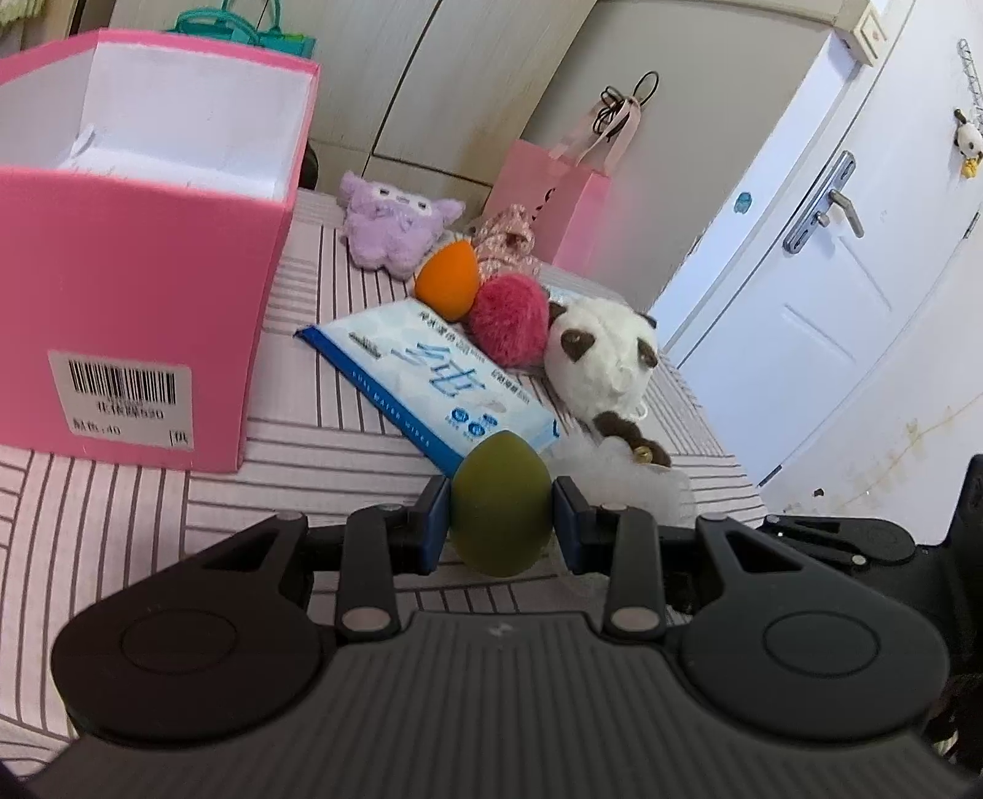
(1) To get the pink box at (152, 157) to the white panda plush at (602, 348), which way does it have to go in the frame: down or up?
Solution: down
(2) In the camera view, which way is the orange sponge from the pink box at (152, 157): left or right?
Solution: right
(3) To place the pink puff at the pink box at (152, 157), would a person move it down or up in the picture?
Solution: up
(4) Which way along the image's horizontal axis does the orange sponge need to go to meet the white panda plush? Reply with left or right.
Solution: right
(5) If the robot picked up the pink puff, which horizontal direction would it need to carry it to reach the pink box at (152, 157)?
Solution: left
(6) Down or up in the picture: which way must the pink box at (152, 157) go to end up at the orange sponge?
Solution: down
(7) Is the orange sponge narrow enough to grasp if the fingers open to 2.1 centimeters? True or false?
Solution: False.
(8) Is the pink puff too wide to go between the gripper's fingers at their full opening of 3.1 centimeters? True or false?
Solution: True.
